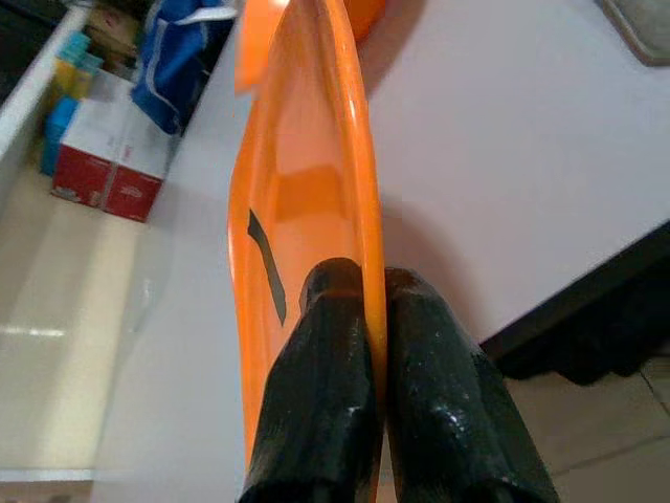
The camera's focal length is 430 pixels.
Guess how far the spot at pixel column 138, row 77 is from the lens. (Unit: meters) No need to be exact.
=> Close to 0.84 meters.
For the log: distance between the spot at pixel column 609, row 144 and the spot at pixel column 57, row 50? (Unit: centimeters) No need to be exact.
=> ~114 centimeters
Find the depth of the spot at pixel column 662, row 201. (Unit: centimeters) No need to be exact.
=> Somewhere near 10 centimeters.
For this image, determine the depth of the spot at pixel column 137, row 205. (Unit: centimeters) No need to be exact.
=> Depth: 97 centimeters.
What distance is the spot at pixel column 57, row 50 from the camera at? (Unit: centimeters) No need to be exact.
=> I'd estimate 93 centimeters.
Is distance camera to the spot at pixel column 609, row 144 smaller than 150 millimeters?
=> yes
